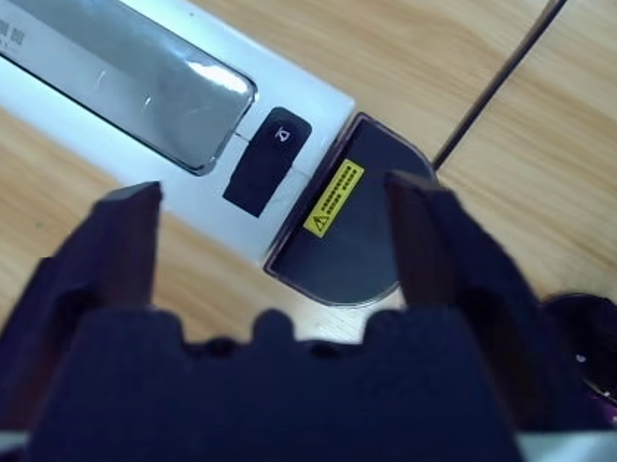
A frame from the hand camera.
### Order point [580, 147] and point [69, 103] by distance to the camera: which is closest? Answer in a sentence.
That's point [69, 103].

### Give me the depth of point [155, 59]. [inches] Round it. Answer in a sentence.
It's roughly 7 in from the lens.

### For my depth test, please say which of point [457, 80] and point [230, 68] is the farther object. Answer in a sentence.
I think point [457, 80].

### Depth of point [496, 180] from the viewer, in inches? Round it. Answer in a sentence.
That's 16 in.

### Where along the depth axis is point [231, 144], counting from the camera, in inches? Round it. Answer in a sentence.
I'd estimate 7 in.

